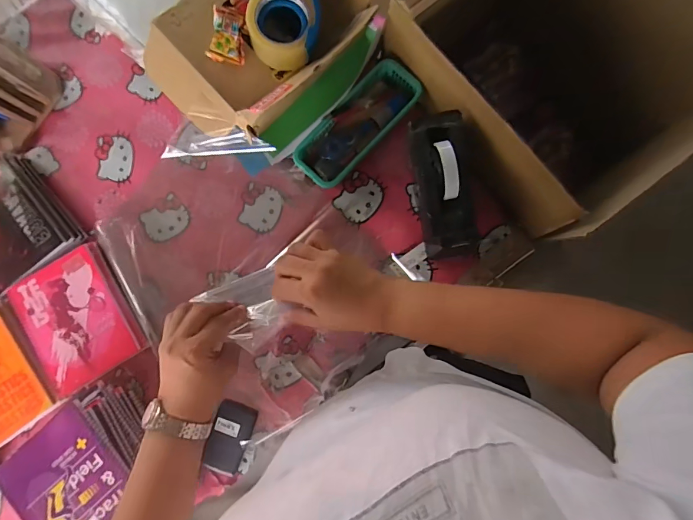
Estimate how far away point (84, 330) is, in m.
0.62
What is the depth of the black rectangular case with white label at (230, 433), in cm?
61.4
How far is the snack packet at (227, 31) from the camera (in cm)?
58.1
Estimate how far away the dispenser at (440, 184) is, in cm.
58.5
